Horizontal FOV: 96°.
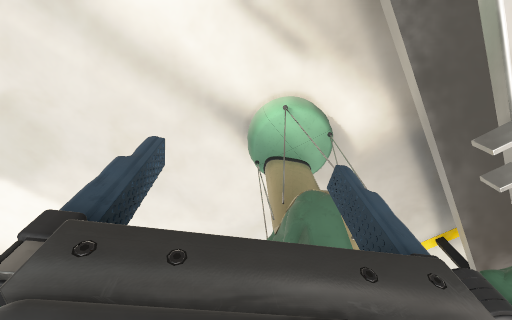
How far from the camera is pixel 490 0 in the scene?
45.7 centimetres

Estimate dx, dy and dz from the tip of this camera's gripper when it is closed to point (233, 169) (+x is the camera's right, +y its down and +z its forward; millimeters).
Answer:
(-161, 66, 1522)

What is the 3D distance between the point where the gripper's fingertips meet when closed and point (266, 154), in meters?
1.23

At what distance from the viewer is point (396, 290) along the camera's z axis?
0.194 ft

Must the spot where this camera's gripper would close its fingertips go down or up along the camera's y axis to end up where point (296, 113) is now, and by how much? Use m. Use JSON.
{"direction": "up", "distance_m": 0.260}

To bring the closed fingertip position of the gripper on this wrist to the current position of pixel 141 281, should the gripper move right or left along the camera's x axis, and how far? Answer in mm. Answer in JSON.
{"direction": "left", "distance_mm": 22}

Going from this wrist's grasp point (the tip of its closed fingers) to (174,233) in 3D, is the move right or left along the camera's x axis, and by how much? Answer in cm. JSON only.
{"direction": "left", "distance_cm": 1.9}

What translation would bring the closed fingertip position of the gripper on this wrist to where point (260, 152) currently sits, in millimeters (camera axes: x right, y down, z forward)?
(30, -48, 1219)

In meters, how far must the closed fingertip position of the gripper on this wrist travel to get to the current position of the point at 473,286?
0.67

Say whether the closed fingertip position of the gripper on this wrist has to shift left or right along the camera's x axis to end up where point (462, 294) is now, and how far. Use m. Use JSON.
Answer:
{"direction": "right", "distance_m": 0.058}

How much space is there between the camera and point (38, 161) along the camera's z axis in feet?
5.22

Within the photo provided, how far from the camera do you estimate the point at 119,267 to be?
5.1 centimetres

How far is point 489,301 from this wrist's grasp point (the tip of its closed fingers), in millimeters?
662

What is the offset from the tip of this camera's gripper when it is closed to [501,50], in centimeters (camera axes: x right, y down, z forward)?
(52.9, -23.8, 34.1)

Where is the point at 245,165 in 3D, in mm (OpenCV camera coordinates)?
(-76, 40, 1662)

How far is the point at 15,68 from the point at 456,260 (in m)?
3.34

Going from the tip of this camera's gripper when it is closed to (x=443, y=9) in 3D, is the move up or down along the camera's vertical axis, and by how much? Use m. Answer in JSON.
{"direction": "up", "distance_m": 0.583}

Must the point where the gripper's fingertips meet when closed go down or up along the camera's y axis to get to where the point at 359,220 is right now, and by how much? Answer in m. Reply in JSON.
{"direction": "down", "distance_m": 0.028}

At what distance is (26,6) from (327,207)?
1.74 meters

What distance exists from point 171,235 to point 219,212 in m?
1.86
